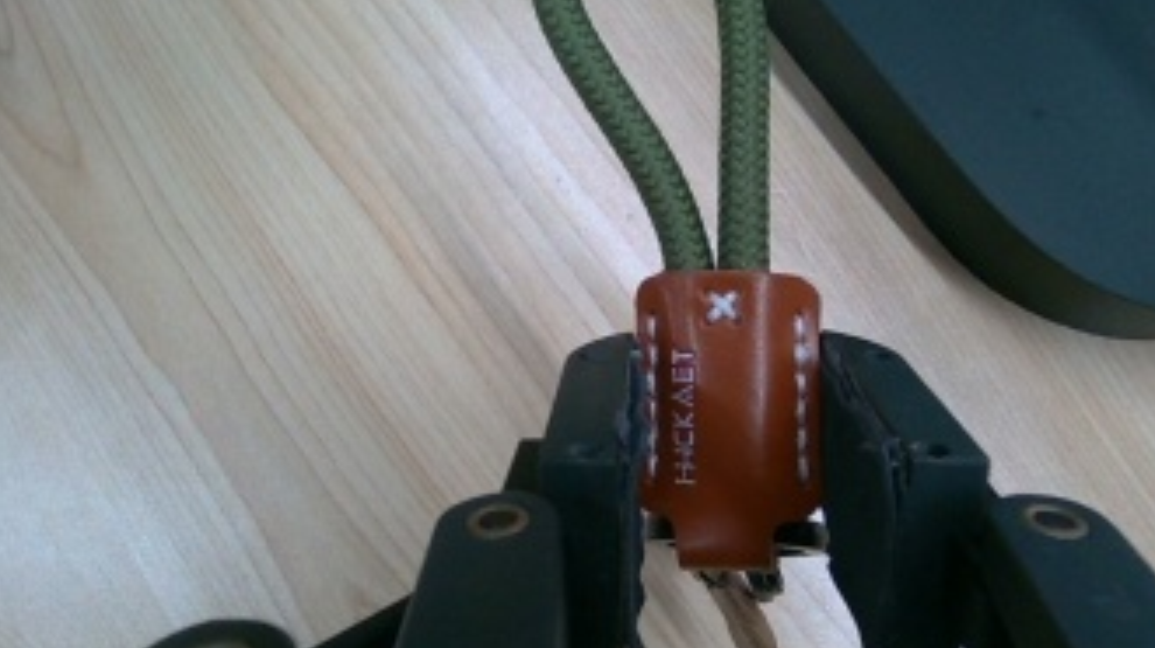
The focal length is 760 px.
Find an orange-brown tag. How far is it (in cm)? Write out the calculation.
Pixel: (729, 324)
Endpoints: (728, 271), (728, 569)
Size in the image = 569 − 271 = 298 px
Actual size ≈ 3.6 cm
Distance from the camera = focal length × actual size / size in the image = 760 × 3.6 / 298 = 9.2 cm
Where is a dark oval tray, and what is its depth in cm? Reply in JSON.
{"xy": [1121, 96], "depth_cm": 22.9}
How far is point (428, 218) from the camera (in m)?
0.210
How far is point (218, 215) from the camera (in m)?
0.207
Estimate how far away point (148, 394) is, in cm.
19.6
